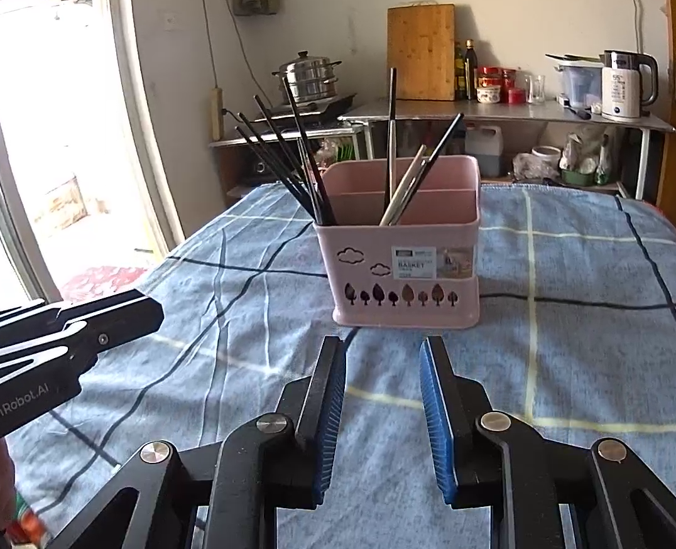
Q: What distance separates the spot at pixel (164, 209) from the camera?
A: 61.6 inches.
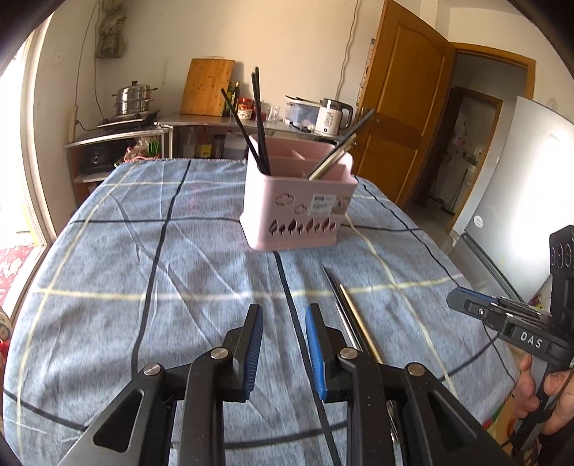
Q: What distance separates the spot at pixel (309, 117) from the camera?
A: 54.7 inches.
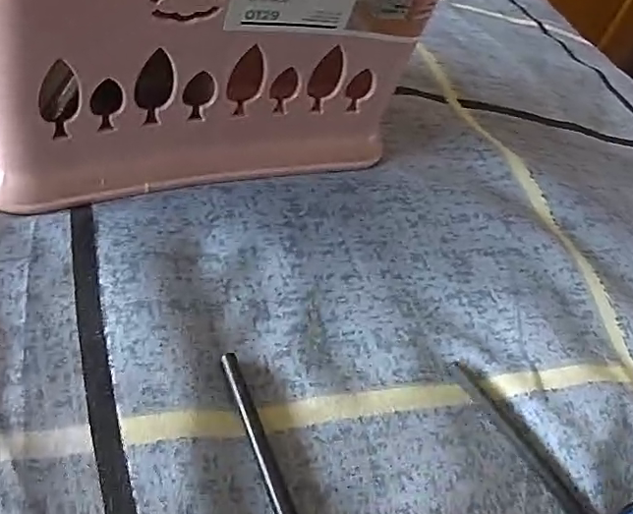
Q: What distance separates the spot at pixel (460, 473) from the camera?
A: 5.6 inches.
